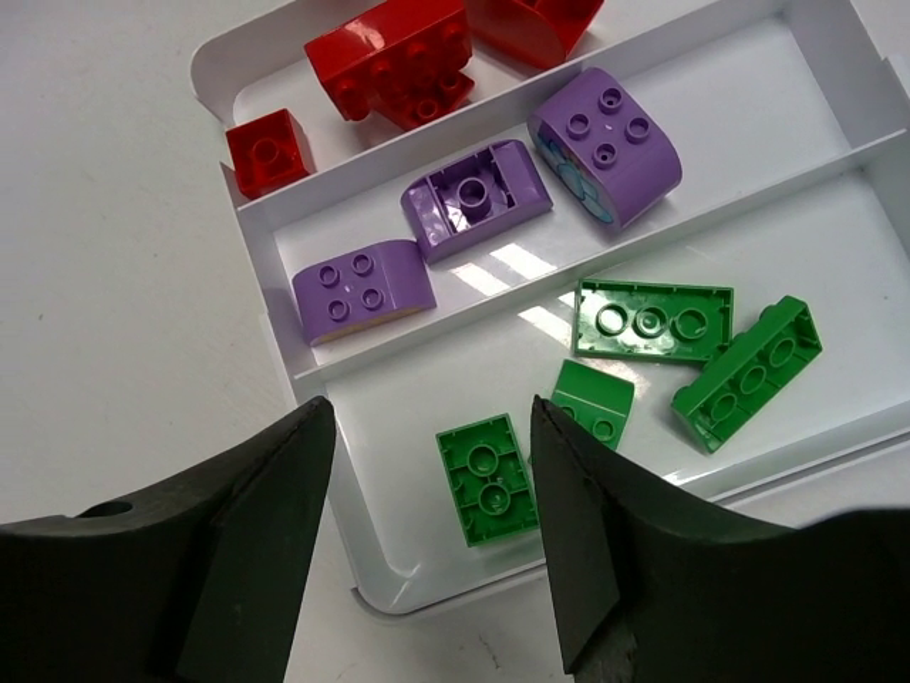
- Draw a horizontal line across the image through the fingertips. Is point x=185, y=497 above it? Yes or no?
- No.
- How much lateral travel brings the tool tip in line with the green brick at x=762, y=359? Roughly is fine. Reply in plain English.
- The TCP must translate sideways to align with the green brick at x=762, y=359, by 5 inches right.
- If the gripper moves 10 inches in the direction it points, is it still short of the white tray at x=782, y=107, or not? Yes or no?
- No
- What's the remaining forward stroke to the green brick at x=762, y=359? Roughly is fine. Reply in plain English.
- Projected onto the approach axis, the distance from the fingertips to the green brick at x=762, y=359 comes to 2 inches.
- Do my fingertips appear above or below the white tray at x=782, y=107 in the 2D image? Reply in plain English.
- In the 2D image, the fingertips are below the white tray at x=782, y=107.
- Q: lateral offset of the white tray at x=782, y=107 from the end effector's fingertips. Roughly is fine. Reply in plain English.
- To line the gripper up with the white tray at x=782, y=107, it needs to move 6 inches right.
